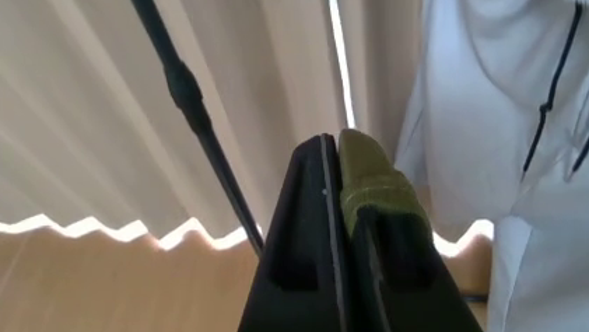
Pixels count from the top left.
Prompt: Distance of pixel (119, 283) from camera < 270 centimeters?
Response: yes

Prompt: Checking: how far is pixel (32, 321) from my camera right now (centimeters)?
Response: 138.0 centimeters

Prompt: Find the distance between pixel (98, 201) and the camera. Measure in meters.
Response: 1.309 meters

